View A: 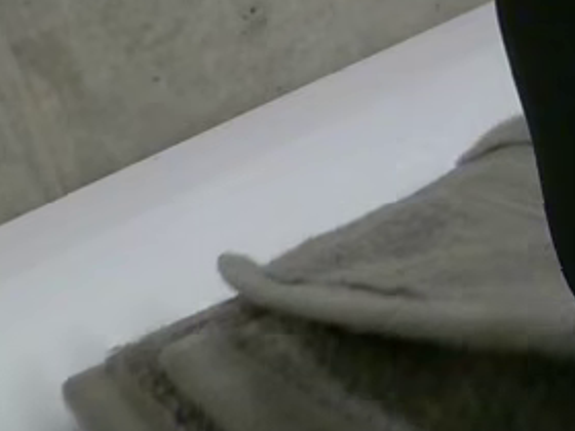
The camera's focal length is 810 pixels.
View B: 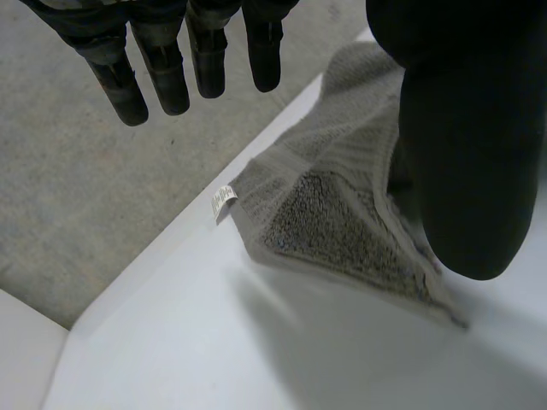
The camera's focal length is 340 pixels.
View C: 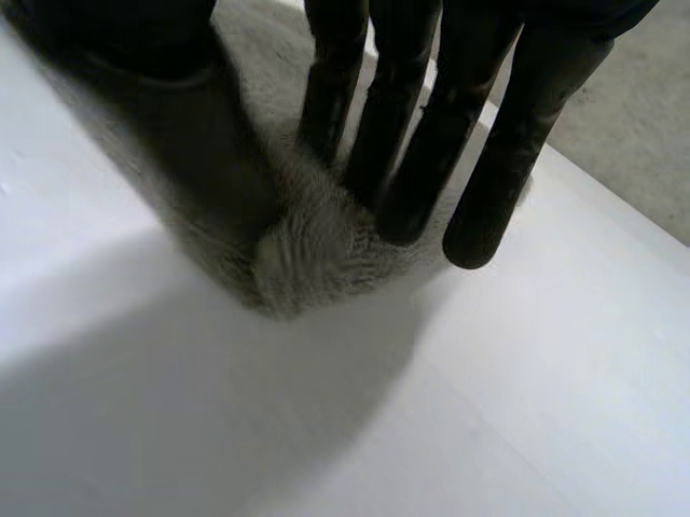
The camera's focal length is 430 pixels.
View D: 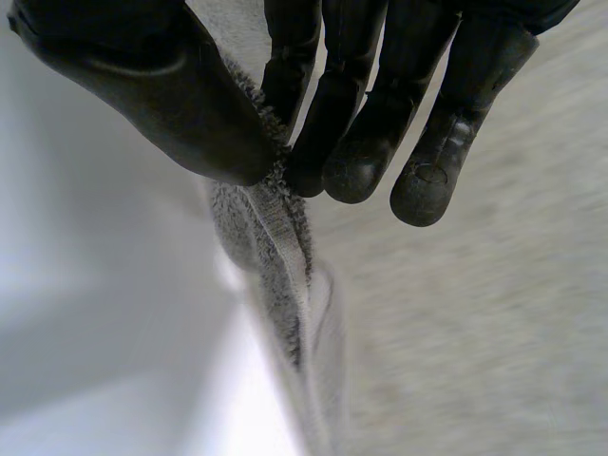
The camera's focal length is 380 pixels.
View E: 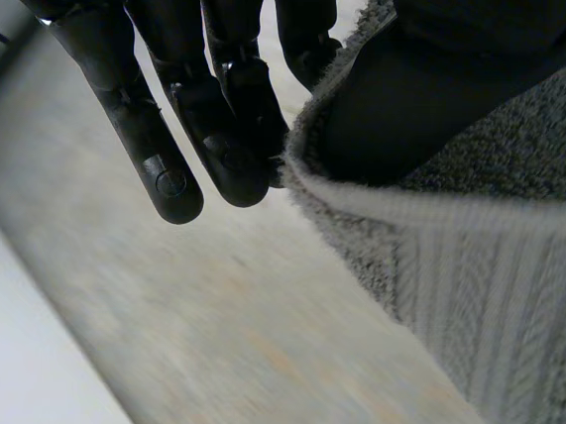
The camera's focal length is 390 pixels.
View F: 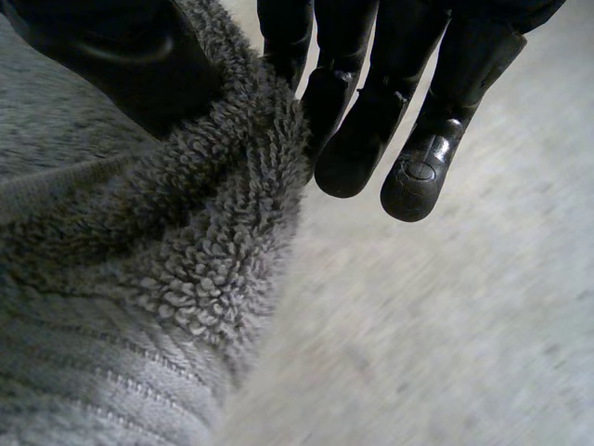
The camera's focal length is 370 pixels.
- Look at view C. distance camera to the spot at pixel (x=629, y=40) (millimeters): 512
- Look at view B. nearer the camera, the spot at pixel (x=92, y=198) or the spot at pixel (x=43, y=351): spot at pixel (x=43, y=351)
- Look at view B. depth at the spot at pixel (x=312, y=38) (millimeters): 667
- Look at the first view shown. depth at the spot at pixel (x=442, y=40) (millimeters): 729
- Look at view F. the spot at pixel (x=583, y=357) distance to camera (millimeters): 582
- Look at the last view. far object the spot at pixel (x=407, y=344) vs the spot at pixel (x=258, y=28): spot at pixel (x=258, y=28)
